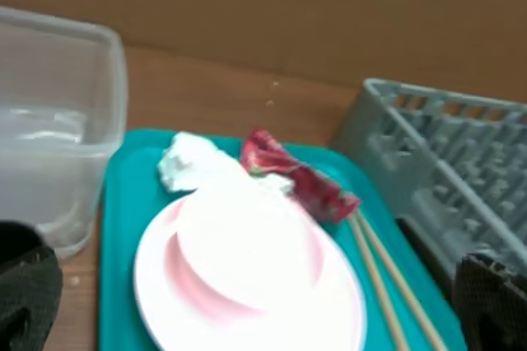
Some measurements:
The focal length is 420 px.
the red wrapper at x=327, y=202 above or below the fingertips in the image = above
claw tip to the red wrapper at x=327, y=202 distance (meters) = 0.330
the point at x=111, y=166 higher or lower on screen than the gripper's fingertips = higher
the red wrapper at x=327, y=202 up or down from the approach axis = down
